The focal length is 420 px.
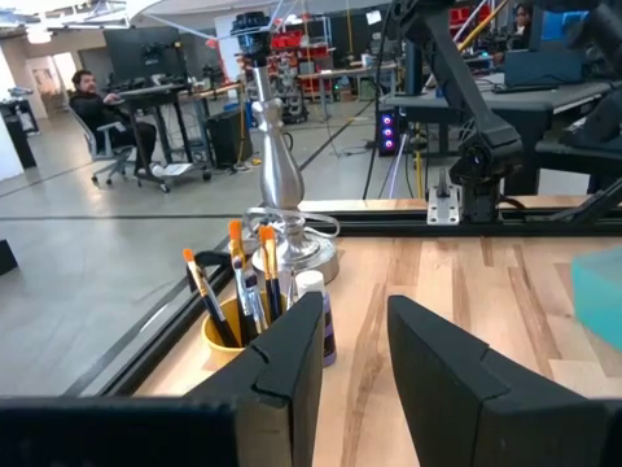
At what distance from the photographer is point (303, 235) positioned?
605 millimetres

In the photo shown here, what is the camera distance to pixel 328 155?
4.46 m

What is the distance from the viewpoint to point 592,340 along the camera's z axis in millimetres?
413

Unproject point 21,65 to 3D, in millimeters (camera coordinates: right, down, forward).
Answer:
(-3608, -2091, 5252)

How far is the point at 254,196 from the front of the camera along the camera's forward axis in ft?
12.23

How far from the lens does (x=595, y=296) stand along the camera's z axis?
40.6 centimetres

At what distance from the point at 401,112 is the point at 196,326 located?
2.771 feet

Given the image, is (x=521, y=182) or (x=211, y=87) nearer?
(x=521, y=182)

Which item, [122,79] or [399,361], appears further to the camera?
[122,79]

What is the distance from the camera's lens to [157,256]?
9.232 feet

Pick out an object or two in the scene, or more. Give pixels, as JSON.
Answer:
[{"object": "purple bottle", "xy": [329, 340]}]

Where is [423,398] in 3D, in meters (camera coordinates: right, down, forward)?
(0.021, 0.032, 0.080)

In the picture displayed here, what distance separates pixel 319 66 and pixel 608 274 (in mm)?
5228

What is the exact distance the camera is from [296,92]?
532.5cm

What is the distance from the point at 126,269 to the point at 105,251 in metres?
0.43

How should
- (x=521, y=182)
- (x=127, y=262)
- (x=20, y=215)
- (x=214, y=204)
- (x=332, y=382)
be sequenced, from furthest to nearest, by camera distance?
(x=20, y=215), (x=214, y=204), (x=127, y=262), (x=521, y=182), (x=332, y=382)

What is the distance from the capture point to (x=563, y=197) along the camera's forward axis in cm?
72.0

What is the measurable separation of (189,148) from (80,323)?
2848 mm
